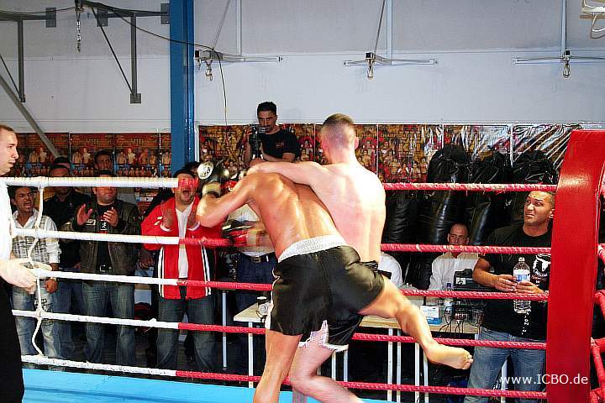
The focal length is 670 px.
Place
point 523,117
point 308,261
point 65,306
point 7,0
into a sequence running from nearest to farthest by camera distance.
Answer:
point 308,261
point 65,306
point 523,117
point 7,0

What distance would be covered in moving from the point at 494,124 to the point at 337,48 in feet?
5.02

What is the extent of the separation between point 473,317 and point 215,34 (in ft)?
11.8

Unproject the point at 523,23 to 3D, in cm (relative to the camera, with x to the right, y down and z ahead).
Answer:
(188, -152, 570)

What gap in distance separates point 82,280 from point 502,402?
291 centimetres

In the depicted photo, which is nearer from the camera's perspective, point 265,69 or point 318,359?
point 318,359

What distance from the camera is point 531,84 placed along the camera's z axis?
569 centimetres

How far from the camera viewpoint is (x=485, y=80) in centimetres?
574

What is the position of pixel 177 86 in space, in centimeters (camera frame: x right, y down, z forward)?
(-114, -105, 610)

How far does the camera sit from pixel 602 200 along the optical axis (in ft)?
7.59

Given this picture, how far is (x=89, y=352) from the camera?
15.0ft

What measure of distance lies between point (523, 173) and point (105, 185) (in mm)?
3473

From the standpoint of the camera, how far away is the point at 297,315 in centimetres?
217

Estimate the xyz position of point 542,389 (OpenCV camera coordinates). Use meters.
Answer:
(1.21, 0.95, 3.38)

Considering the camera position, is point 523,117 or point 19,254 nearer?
point 19,254

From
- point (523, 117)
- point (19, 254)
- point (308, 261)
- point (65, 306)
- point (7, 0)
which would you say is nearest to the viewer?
point (308, 261)

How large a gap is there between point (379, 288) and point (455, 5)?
4.22 m

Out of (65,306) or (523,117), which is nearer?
(65,306)

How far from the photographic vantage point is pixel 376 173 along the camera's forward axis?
6023mm

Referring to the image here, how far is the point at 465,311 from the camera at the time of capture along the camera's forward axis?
163 inches

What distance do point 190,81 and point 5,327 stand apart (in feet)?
13.8

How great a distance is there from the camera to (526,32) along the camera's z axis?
570 cm

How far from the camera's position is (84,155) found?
6465 mm
